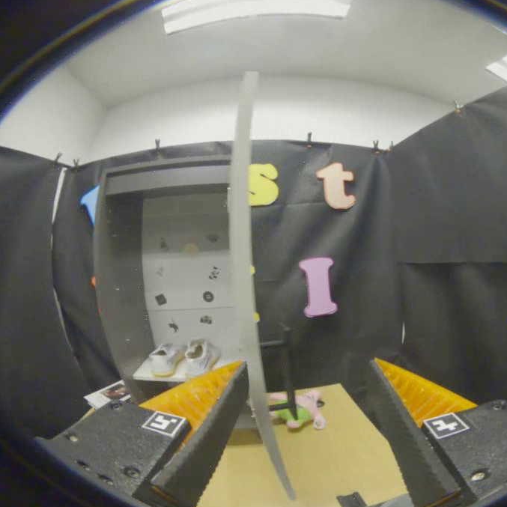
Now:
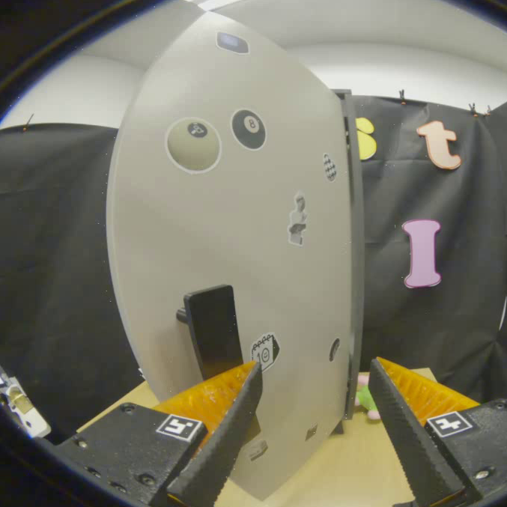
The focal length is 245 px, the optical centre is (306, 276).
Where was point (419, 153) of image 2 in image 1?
[317, 196]
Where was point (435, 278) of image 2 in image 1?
[332, 307]
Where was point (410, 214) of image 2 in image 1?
[306, 253]
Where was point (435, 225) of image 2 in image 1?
[328, 261]
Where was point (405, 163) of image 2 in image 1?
[303, 206]
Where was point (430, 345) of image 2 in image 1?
[339, 363]
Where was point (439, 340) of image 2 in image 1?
[347, 358]
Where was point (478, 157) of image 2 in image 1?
[373, 194]
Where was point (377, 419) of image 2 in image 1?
[298, 428]
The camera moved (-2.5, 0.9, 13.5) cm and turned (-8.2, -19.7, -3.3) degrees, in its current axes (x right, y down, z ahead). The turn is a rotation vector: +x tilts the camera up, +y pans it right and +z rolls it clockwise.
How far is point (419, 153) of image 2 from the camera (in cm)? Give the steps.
Same point in image 1: (317, 196)
Lens distortion: too large to triangulate
Estimated depth ~ 78.1 cm
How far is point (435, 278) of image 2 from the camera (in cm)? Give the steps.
Same point in image 1: (332, 307)
Lens distortion: too large to triangulate
Estimated depth ~ 86.5 cm
